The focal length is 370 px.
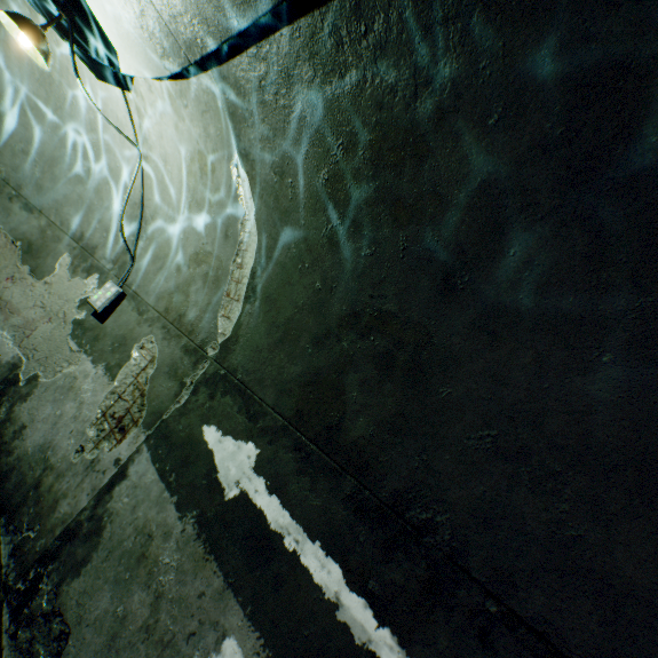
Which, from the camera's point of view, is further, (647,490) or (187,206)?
(187,206)

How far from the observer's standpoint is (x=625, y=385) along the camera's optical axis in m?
1.29

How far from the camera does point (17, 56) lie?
4.59m

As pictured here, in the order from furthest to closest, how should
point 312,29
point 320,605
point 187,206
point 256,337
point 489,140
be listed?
1. point 187,206
2. point 256,337
3. point 312,29
4. point 320,605
5. point 489,140

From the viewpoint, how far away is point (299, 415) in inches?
95.7

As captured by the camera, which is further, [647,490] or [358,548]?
[358,548]

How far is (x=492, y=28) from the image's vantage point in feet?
4.52

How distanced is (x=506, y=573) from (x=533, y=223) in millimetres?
1378

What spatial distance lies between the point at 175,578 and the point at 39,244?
5206 millimetres

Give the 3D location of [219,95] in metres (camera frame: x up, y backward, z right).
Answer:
(1.84, -2.96, -0.87)

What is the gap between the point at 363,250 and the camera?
7.30 feet

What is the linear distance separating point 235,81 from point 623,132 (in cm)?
249

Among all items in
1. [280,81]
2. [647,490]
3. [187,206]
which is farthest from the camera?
[187,206]

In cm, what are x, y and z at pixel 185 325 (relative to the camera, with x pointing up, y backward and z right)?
(3, -397, -156)

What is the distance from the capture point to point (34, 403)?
171 inches

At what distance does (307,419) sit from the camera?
2.37m

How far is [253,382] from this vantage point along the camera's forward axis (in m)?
2.88

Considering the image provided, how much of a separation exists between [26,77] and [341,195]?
5.18 m

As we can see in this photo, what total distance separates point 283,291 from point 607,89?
2146mm

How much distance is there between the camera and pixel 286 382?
263 cm

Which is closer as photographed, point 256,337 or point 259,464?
point 259,464

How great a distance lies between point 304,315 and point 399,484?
1.33 metres

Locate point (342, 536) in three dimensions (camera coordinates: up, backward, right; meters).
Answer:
(-1.08, -1.86, 0.07)
